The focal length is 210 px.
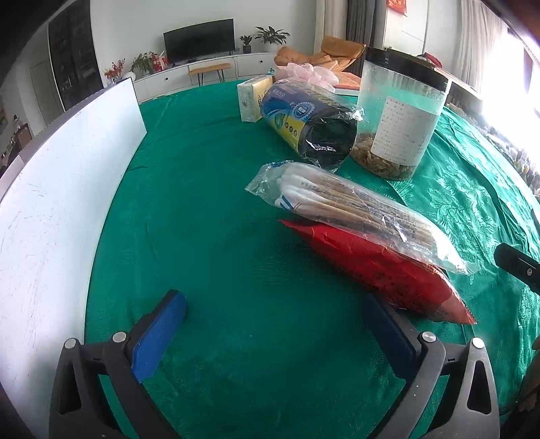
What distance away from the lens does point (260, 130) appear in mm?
223

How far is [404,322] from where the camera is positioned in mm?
72

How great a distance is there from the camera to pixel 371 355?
3.56 inches

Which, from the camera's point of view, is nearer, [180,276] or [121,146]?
[180,276]

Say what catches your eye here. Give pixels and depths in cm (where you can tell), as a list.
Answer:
- bag roll (311, 125): 14.4 cm
- red packet (388, 270): 8.8 cm
- tissue pack (253, 98): 21.3 cm
- jar (398, 115): 12.5 cm
- swab bag (351, 206): 9.9 cm
- white board (68, 189)

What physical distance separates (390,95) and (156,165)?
0.765 feet

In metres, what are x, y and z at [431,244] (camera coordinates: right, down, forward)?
(0.084, 0.007, 0.088)

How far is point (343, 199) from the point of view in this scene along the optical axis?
0.101 metres

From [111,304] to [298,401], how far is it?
5.18 inches

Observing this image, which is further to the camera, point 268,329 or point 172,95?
point 172,95

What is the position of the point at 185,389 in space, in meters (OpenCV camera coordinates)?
(-0.046, 0.083, 0.079)

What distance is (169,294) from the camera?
0.098m

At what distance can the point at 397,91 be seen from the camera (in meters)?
0.112

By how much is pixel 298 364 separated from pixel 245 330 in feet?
0.110

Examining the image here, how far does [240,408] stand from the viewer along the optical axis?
0.248ft

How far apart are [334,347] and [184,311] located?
0.085 meters

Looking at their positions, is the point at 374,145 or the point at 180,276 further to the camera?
the point at 374,145

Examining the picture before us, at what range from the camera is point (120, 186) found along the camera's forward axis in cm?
17.6
